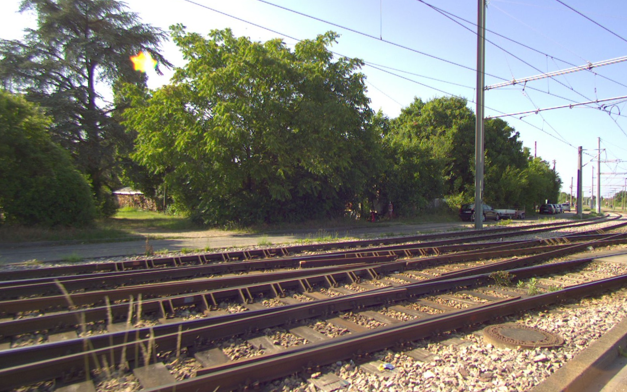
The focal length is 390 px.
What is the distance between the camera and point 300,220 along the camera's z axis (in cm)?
2174

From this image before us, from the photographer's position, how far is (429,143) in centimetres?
3831

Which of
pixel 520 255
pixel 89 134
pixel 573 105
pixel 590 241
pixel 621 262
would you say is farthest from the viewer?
pixel 89 134

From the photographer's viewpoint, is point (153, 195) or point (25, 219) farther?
point (153, 195)

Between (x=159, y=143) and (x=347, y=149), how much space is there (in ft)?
30.5

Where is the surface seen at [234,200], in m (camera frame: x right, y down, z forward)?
(-3.97, 0.23, 20.04)

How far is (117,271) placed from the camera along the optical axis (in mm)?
7325

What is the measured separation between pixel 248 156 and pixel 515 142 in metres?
32.7

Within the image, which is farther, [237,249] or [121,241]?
[121,241]

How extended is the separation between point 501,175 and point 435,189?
11.5 meters

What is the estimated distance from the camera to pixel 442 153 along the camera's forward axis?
3725cm

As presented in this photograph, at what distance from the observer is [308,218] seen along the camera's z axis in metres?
21.9

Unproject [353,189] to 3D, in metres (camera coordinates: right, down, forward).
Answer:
(2.19, -0.38, 21.79)

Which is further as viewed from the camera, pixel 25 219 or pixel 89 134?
pixel 89 134

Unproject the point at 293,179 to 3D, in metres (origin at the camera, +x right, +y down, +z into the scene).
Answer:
(-1.06, -0.84, 20.57)

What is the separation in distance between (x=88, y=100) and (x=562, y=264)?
88.8 feet

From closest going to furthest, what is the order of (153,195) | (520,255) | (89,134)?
(520,255)
(89,134)
(153,195)

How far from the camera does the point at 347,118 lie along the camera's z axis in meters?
18.6

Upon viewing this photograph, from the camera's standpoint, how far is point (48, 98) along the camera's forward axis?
23716 millimetres

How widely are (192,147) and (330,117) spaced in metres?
6.46

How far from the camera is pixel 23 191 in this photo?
44.5 ft

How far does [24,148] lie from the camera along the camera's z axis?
533 inches

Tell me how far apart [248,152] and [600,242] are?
55.4 ft
